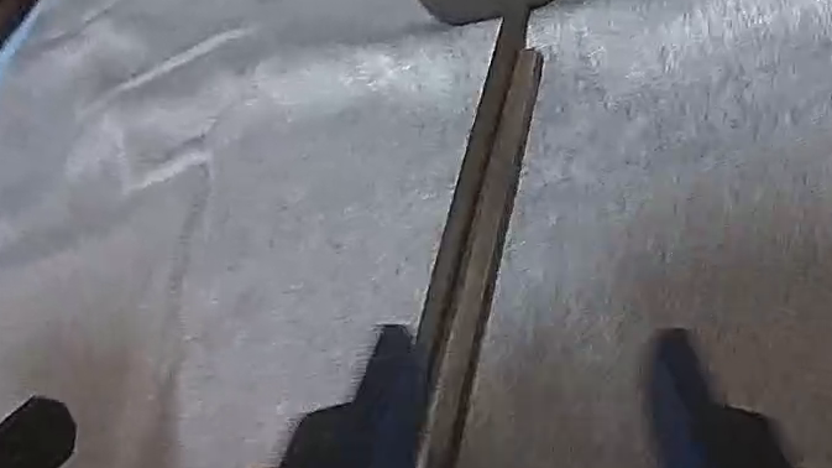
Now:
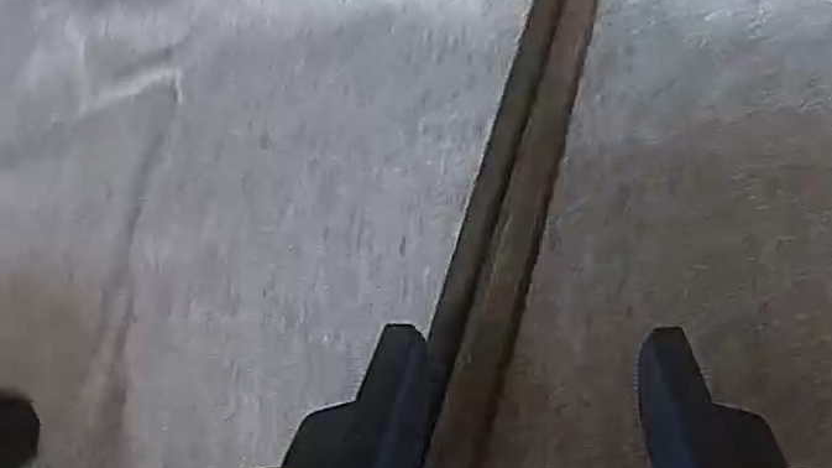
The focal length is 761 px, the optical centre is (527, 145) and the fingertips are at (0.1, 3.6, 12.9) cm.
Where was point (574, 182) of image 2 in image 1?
[525, 214]
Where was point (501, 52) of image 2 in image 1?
[465, 120]
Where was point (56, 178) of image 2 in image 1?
[107, 251]
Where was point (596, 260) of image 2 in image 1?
[542, 272]
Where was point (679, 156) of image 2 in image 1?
[604, 187]
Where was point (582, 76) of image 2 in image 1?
[529, 131]
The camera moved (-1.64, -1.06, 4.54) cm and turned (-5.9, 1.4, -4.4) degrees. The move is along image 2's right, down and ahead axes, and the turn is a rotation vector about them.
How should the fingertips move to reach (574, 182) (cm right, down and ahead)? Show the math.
In image 1: (525, 214)
Lens distortion: small
With the camera's turn undone = (525, 214) rotated by (5.9, -1.4, 4.4) degrees = (504, 134)
Disparity in x = 504 - 574 = -70 px
Pixels from centre = 504 - 527 = -23 px
Depth = (focal length * move right - pixels from centre * move ahead) / disparity = (761 * (-1.64) - (-23) * 4.54) / (-70) = (-1248.04 - (-104.42)) / (-70) = -1143.62 / (-70) = 16.3 cm
Right of the camera = (x - centre x) * depth / focal length = (574 - 527) * 16.3 / 761 = 1.0 cm
Down from the camera = (y - centre y) * depth / focal length = (182 - 145) * 16.3 / 761 = 0.8 cm
From the fingertips = (right, down, depth) - fingertips = (1.0, 0.8, 16.3) - (0.1, 3.6, 12.9) = (0.9, -2.8, 3.4) cm
If I closed now, would that point be between the fingertips? no
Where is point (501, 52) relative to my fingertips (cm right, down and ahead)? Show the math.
In image 1: (465, 120)
Lens distortion: small
With the camera's turn undone = (465, 120) rotated by (5.9, -1.4, 4.4) degrees = (451, 35)
Disparity in x = 451 - 501 = -50 px
Pixels from centre = 451 - 527 = -76 px
Depth = (focal length * move right - pixels from centre * move ahead) / disparity = (761 * (-1.64) - (-76) * 4.54) / (-50) = (-1248.04 - (-345.04)) / (-50) = -903 / (-50) = 18.1 cm
Right of the camera = (x - centre x) * depth / focal length = (501 - 527) * 18.1 / 761 = -0.6 cm
Down from the camera = (y - centre y) * depth / focal length = (52 - 145) * 18.1 / 761 = -2.2 cm
From the fingertips = (right, down, depth) - fingertips = (-0.6, -2.2, 18.1) - (0.1, 3.6, 12.9) = (-0.7, -5.8, 5.2) cm
If I closed now, would that point be between the fingertips? no
